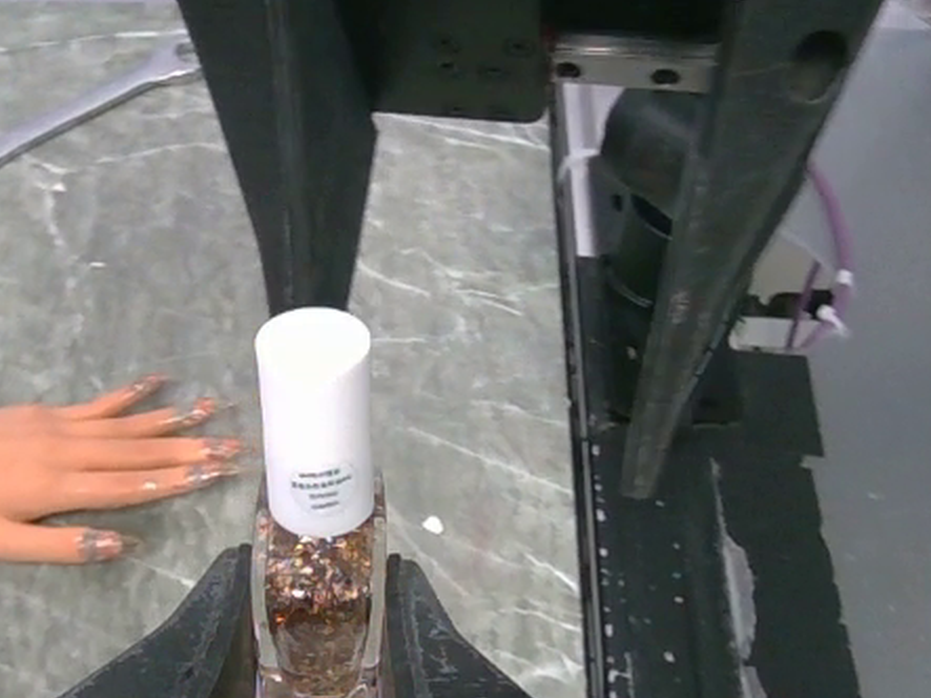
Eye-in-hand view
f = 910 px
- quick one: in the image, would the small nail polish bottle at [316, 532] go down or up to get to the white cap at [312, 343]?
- up
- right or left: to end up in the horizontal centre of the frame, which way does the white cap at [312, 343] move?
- right
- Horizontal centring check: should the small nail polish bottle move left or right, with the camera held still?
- right
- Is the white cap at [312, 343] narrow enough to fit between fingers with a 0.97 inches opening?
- yep
